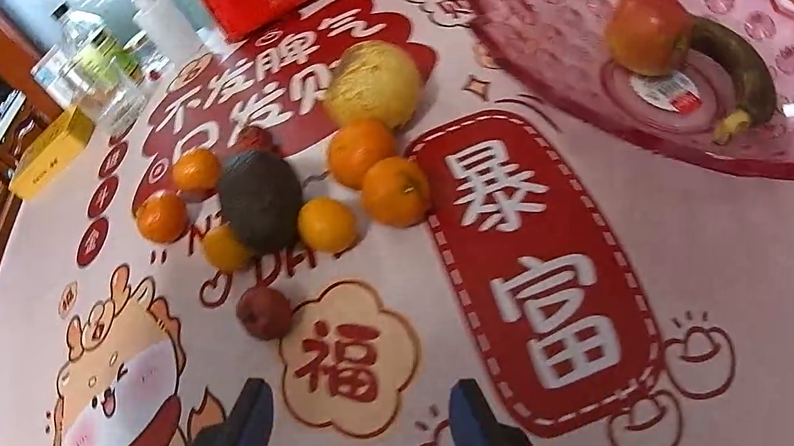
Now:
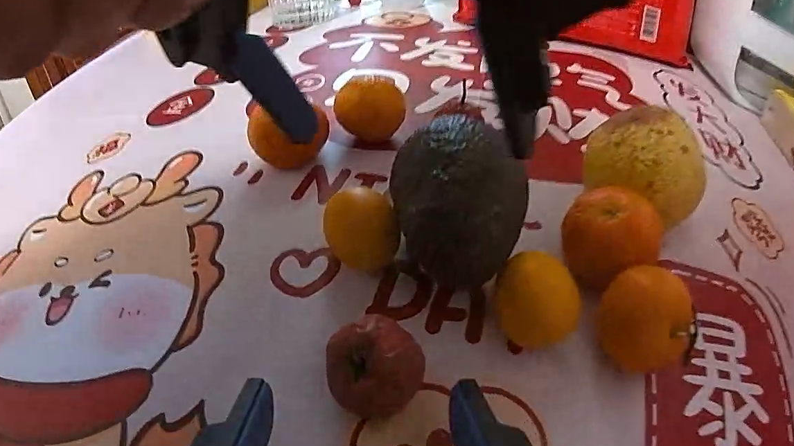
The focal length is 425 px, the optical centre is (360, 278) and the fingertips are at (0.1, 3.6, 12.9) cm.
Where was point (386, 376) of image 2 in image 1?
[269, 317]
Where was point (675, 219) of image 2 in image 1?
[402, 110]
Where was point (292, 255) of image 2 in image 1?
[206, 285]
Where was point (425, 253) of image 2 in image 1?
[254, 243]
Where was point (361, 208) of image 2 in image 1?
[217, 240]
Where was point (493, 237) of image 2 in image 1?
[277, 215]
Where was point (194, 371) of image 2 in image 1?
[194, 377]
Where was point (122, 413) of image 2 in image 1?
[175, 424]
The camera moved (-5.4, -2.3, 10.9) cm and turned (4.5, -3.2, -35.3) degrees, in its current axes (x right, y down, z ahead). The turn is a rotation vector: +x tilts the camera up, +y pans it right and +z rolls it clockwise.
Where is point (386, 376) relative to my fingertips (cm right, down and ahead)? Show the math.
Same point in image 1: (269, 317)
Lens distortion: small
With the camera's turn undone = (269, 317) rotated by (-4.5, 3.2, 35.3) degrees = (276, 296)
Disparity in x = 276 - 386 = -110 px
Pixels from centre = 276 - 360 = -84 px
Depth = (focal length × move right - pixels from centre × move ahead) / disparity = (425 × (-5.4) - (-84) × 10.9) / (-110) = (-2295 - (-915.6)) / (-110) = -1379.4 / (-110) = 12.5 cm
Right of the camera = (x - centre x) × depth / focal length = (386 - 360) × 12.5 / 425 = 0.8 cm
Down from the camera = (y - centre y) × depth / focal length = (376 - 278) × 12.5 / 425 = 2.9 cm
Offset = (right, down, depth) - fingertips = (0.8, 2.9, 12.5) - (0.1, 3.6, 12.9) = (0.7, -0.7, -0.4) cm
Would the fingertips close on that exact spot? yes
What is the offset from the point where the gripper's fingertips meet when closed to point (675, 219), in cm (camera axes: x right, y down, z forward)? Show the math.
Same point in image 1: (402, 110)
Lens distortion: too large to triangulate
Depth ≈ 15.7 cm
Right of the camera ≈ 14.8 cm
Down from the camera ≈ -2.8 cm
Offset = (right, down, depth) - fingertips = (14.8, -2.8, 15.7) - (0.1, 3.6, 12.9) = (14.7, -6.4, 2.8) cm
Would the fingertips close on that exact spot? no
